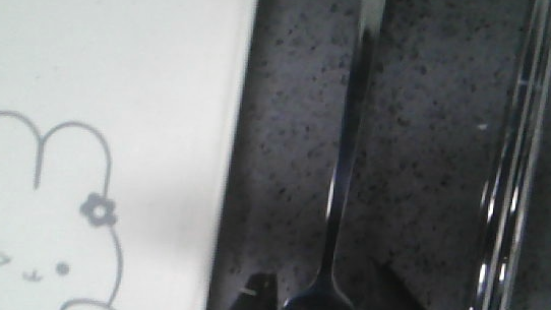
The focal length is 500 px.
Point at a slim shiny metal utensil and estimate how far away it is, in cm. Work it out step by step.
Location: (505, 196)
Opposite edges: (504, 126), (541, 132)
Size in the image = √((541 - 504)² + (132 - 126)²) = 37 px
Actual size ≈ 1.3 cm
Depth = focal length · actual size / size in the image = 500 · 1.3 / 37 = 17.6 cm
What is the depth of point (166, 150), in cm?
16.7
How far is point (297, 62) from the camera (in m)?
0.17
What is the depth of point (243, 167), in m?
0.17
